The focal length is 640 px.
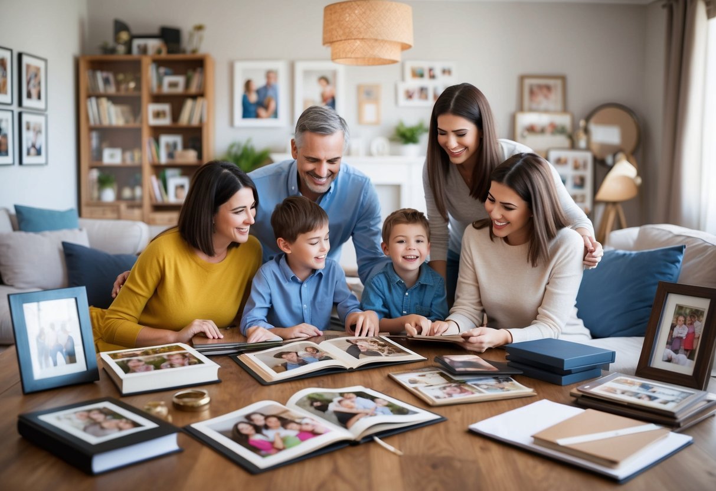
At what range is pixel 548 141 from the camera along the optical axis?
618cm

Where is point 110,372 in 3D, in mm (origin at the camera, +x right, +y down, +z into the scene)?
(-549, 282, 1425)

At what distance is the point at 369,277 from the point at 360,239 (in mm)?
325

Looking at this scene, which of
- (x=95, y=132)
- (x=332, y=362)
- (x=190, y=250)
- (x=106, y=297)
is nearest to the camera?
(x=332, y=362)

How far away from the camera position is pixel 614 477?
1.00 m

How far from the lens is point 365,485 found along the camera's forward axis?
3.24 ft

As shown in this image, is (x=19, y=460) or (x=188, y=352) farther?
(x=188, y=352)

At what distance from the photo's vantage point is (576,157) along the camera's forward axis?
611 cm

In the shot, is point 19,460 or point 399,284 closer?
point 19,460

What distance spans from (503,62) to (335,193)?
425 centimetres

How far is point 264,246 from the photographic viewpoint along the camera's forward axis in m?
2.58

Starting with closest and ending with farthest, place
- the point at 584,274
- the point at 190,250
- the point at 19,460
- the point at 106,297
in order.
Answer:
the point at 19,460 → the point at 190,250 → the point at 584,274 → the point at 106,297

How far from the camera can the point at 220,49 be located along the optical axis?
620 centimetres

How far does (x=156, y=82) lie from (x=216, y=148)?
812 mm

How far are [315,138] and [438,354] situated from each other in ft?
3.07

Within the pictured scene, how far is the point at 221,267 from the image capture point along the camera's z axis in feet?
7.04

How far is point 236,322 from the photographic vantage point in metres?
2.23

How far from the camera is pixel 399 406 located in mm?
1256

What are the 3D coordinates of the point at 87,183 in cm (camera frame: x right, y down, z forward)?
(-253, -58, 600)

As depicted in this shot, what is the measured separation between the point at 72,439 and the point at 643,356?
1190 mm

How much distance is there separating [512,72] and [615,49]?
1029 millimetres

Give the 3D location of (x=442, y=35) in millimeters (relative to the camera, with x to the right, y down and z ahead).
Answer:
(812, -2018, 6184)

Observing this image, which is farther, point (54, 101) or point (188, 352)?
point (54, 101)
